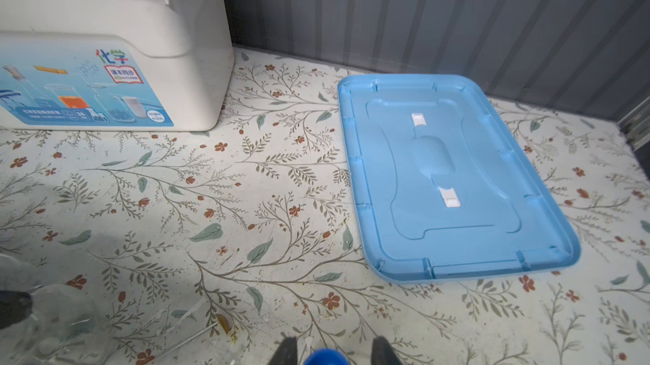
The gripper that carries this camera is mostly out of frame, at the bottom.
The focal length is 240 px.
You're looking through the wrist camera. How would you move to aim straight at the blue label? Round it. The lateral and vertical move bringing the gripper in line with the blue label is 28 centimetres to the left and 8 centimetres up.
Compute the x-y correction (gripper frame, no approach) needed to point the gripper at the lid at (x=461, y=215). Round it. To center the lid at (x=461, y=215) on the tool axis, the gripper moves 15 centimetres to the right and 5 centimetres down.
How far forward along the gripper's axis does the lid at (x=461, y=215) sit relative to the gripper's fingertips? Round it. The remaining forward travel before the fingers are even with the lid at (x=461, y=215) is 20 centimetres.
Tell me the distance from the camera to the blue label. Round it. The scene depth at the blue label is 27 centimetres.
